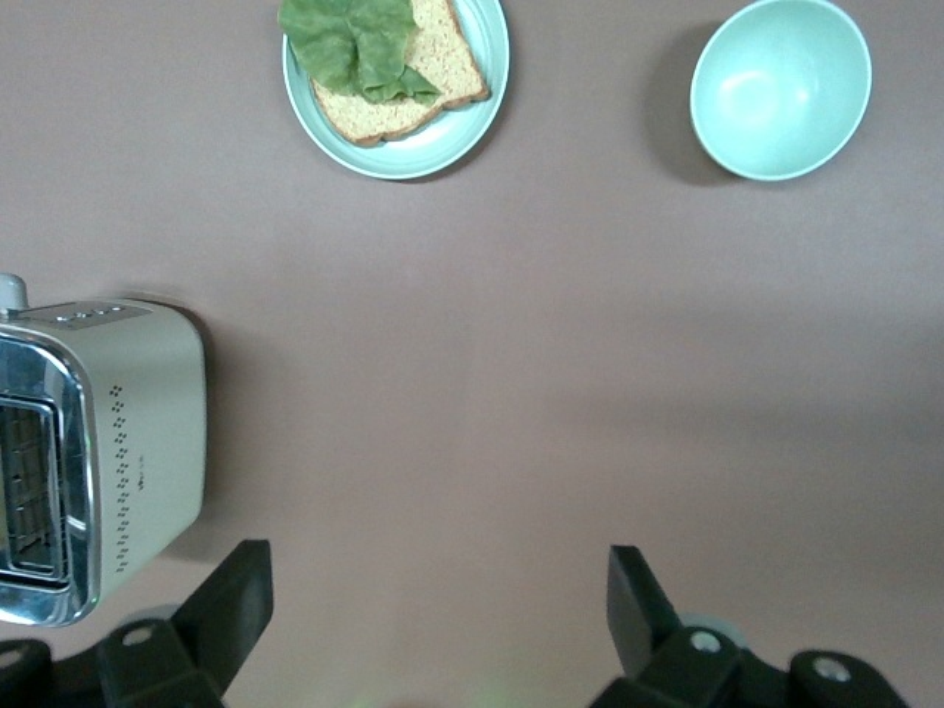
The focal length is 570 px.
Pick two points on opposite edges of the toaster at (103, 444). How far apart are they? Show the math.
Physical span ≈ 26.8 cm
Opposite edges: (103, 298), (103, 596)
Apparent span = 596 - 298 = 298 px
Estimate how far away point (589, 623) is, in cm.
60.9
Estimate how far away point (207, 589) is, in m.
0.12
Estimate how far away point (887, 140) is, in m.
0.49
